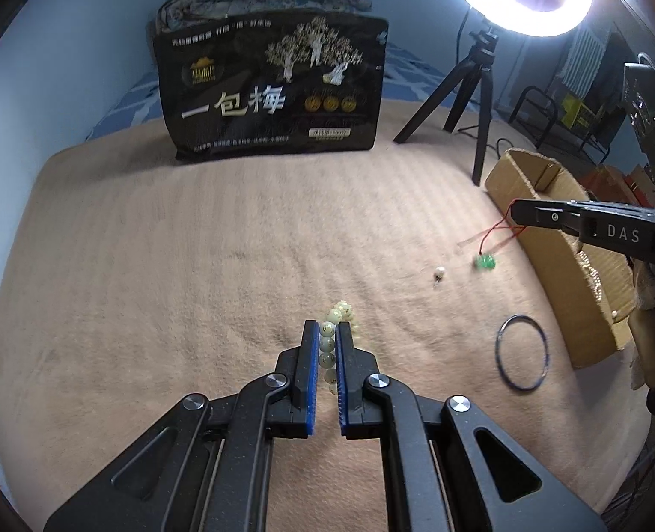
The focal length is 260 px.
Which is closest to the camera between the tan bed cover at [174, 257] and the black snack bag at [273, 86]? -> the tan bed cover
What's the distance to the point at [173, 366] from the camera position? No need to be exact. -> 15 cm
Which is the more faraway one, the point at [116, 338] or the tripod at [470, 90]? -> the tripod at [470, 90]
What's the depth of the point at [198, 280] in this frame? No need to be exact. -> 18 cm
From this vantage point, how far off is the point at [247, 48]? No need to be exact. -> 18 cm
Distance of the point at [345, 204] from the lens? No need to be exact. -> 24 cm
